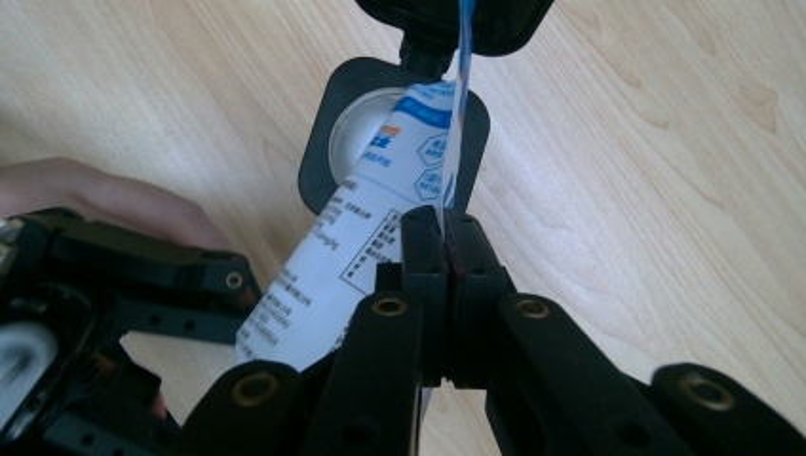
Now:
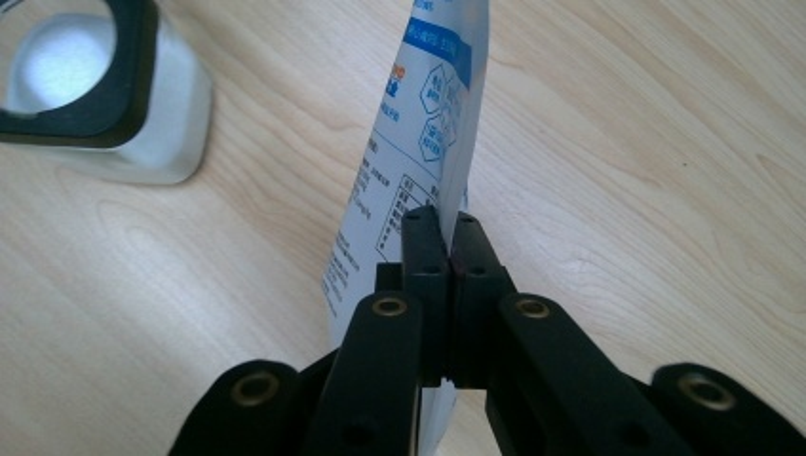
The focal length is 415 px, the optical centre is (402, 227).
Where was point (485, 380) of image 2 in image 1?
on the gripper
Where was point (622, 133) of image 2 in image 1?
[797, 289]
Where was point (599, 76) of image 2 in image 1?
[791, 231]
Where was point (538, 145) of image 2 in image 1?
[717, 281]
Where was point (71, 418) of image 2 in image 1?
hidden
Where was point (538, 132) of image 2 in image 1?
[720, 269]
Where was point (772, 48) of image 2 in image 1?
out of view
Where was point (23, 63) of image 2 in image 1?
[343, 138]
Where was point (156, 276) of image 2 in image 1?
hidden
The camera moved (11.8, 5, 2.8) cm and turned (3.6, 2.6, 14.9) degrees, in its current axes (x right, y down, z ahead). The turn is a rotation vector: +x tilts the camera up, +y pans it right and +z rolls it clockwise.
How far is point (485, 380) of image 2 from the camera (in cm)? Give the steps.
In image 1: it moves with the camera, so can't triangulate
Depth by eye ≈ 8.2 cm
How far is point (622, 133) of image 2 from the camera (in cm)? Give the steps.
In image 1: (797, 289)
Lens distortion: small
Without the rotation = (797, 289) rotated by (-3.6, -2.6, -14.9) degrees = (770, 215)
Disparity in x = 770 − 622 = 148 px
Pixels from centre = 770 − 402 = 368 px
Depth = (focal length × move right − pixels from centre × move ahead) / disparity = (415 × 11.8 − 368 × 2.8) / 148 = (4897 − 1030.4) / 148 = 3866.6 / 148 = 26.1 cm
